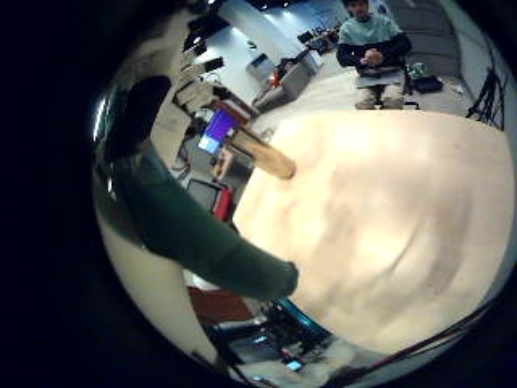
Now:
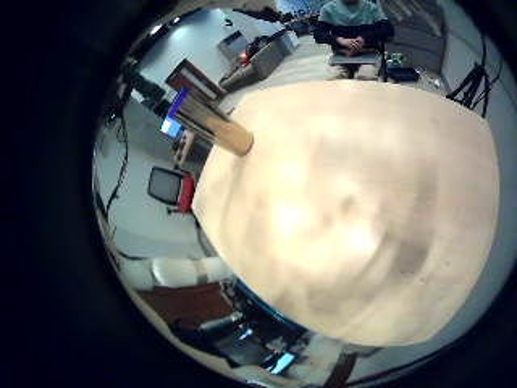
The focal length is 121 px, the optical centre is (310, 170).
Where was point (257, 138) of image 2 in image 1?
[299, 164]
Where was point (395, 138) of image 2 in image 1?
[421, 168]
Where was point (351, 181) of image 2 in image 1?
[383, 208]
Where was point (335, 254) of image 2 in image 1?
[367, 269]
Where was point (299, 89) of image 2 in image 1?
[334, 120]
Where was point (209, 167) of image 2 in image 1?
[253, 188]
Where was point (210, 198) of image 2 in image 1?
[254, 214]
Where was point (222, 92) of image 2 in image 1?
[256, 114]
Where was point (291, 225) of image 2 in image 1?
[331, 243]
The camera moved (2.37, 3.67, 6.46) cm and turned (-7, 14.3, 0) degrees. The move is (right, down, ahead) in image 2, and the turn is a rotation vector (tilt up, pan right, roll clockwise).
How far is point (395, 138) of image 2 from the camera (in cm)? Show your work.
In image 1: (421, 168)
Lens distortion: too large to triangulate
Estimated depth ≈ 24.8 cm
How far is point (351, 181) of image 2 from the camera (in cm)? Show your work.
In image 1: (383, 208)
Lens distortion: too large to triangulate
Estimated depth ≈ 25.6 cm
